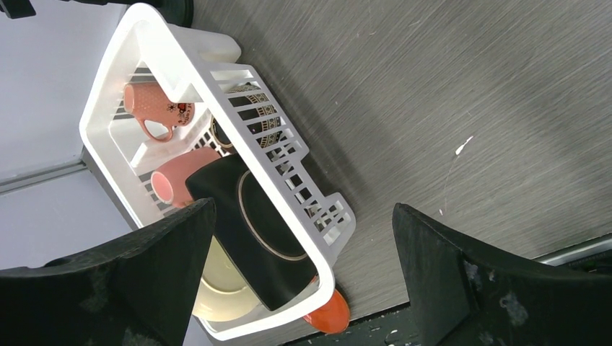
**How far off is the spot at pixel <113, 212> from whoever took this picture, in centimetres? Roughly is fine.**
I'd estimate 94 cm.

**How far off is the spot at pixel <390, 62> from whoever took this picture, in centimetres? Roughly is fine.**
It's roughly 37 cm from the lens.

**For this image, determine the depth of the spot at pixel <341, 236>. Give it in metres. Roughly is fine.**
It's 0.40 m away.

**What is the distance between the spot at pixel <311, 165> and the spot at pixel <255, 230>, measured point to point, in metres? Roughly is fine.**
approx 0.16 m

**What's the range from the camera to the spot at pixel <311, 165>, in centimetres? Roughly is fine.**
Roughly 47 cm from the viewpoint.

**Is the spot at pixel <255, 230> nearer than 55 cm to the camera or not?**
Yes

